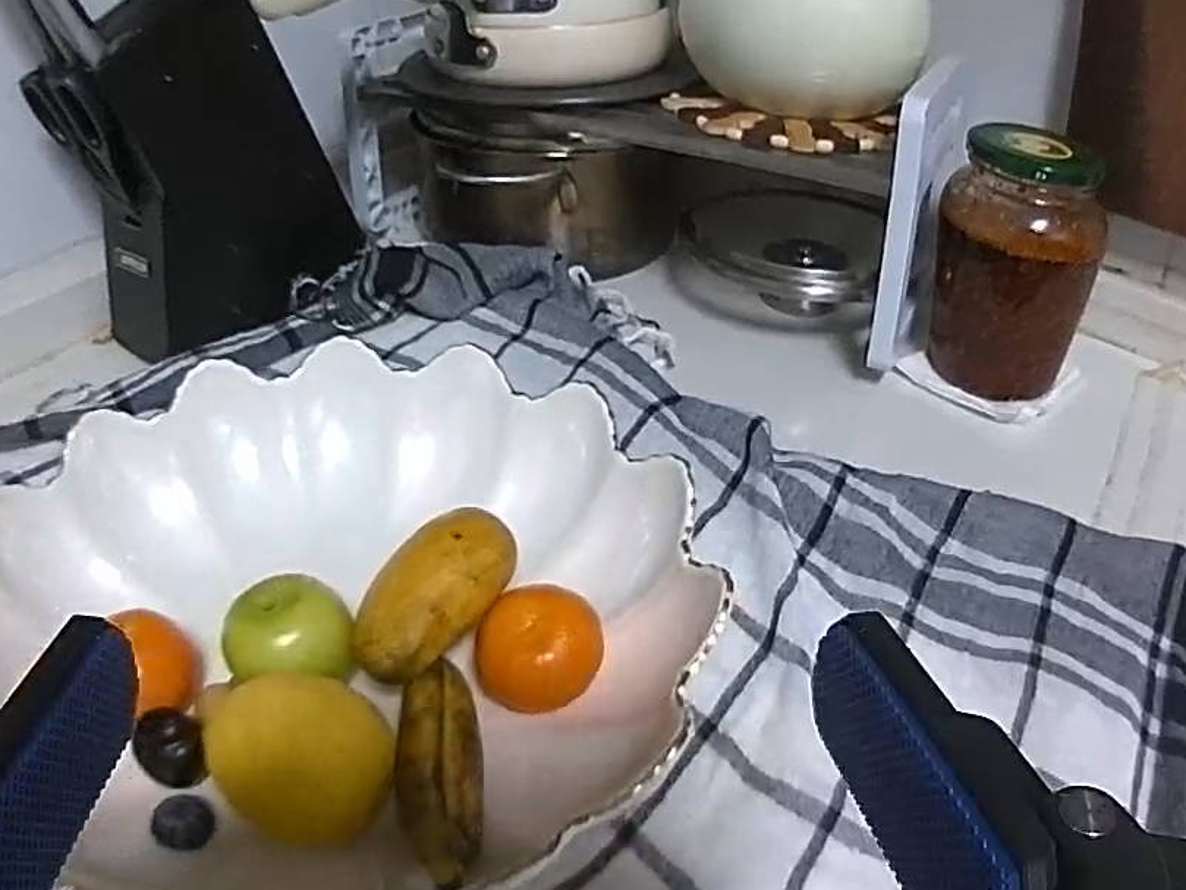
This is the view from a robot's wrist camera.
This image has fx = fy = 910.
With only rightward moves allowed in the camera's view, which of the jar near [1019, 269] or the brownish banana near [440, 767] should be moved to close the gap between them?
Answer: The brownish banana.
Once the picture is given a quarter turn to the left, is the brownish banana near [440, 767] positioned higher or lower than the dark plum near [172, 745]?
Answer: Higher.
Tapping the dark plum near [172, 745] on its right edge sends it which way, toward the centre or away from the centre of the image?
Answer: Away from the centre.
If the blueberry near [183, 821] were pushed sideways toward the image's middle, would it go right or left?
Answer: Right.
